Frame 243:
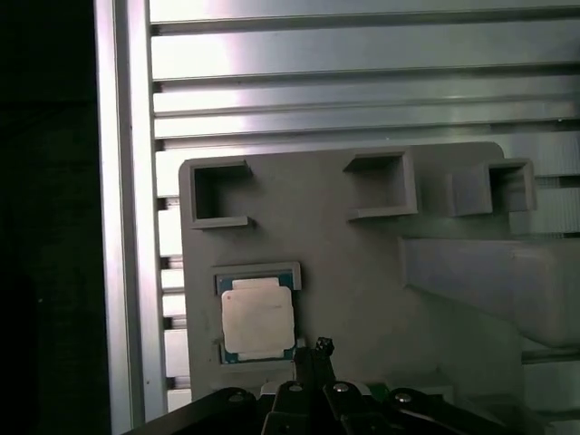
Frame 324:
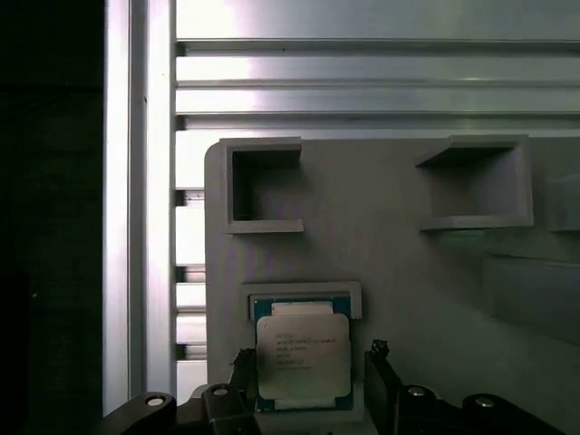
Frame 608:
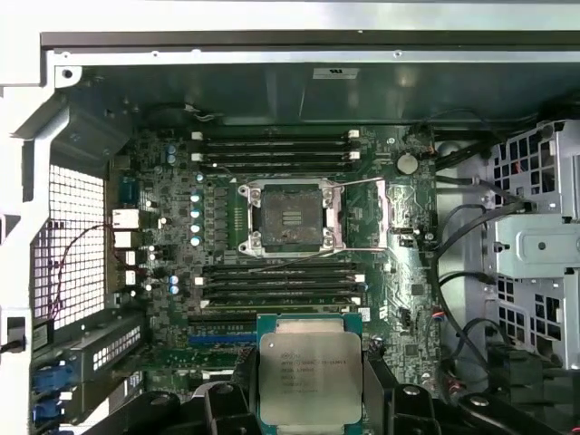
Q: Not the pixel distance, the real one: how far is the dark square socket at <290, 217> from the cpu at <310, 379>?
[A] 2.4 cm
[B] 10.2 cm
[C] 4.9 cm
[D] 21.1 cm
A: D
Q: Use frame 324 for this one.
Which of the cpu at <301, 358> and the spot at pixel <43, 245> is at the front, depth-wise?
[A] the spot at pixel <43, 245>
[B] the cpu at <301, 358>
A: B
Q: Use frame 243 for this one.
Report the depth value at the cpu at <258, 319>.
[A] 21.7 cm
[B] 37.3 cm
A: A
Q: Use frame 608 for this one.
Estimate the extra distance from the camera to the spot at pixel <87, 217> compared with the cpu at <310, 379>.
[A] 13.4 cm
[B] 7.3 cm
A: A
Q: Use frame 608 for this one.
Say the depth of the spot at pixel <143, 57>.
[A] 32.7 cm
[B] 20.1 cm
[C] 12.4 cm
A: B
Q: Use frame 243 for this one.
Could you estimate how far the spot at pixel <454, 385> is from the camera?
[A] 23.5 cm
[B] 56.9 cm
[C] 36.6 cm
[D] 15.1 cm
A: A
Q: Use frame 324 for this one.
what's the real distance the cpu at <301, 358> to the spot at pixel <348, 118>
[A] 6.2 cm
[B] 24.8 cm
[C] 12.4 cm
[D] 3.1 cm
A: C
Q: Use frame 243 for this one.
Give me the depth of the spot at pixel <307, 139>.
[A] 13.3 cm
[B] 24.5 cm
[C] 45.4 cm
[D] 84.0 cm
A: B
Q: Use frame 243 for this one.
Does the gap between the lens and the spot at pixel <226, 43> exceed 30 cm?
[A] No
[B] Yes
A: A
